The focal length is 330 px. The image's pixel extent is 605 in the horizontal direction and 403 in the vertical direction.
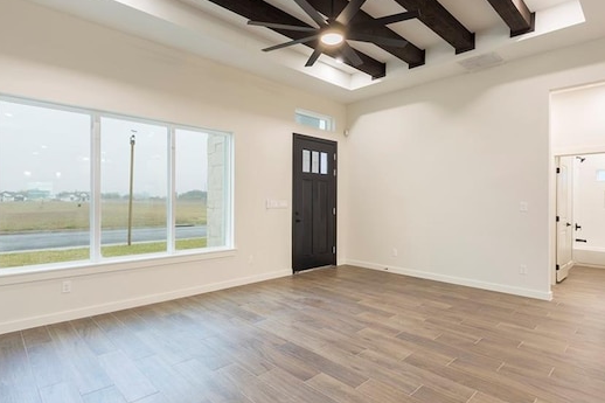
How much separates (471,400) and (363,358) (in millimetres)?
851

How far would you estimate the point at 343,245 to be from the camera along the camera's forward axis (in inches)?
272

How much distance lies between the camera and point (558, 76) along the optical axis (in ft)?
14.3

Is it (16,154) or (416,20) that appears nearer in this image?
(16,154)

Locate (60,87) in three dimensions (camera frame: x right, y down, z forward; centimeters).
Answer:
(-263, -124, 361)

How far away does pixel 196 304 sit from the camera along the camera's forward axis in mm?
4208

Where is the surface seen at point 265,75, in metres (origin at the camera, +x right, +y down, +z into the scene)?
(-0.59, -2.02, 5.32)

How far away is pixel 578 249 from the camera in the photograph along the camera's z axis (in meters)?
6.88

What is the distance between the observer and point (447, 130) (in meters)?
5.46

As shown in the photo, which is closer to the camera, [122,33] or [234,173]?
[122,33]

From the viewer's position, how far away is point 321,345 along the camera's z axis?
3.04 meters

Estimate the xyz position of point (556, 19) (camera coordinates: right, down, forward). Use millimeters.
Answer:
(3014, -2161, 3927)

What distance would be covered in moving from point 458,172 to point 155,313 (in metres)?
4.83

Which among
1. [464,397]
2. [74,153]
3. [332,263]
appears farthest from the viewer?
[332,263]

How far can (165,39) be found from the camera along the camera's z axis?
4157 millimetres

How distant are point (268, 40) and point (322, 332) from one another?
12.6 feet

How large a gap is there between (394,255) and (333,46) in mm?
3937

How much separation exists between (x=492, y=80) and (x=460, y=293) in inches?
126

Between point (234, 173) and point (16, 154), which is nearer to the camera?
point (16, 154)

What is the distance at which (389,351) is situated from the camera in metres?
2.91

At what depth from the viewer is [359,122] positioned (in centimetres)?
675

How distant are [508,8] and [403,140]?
103 inches

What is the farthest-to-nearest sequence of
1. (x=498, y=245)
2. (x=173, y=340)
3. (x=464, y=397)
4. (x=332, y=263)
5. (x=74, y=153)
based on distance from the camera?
1. (x=332, y=263)
2. (x=498, y=245)
3. (x=74, y=153)
4. (x=173, y=340)
5. (x=464, y=397)
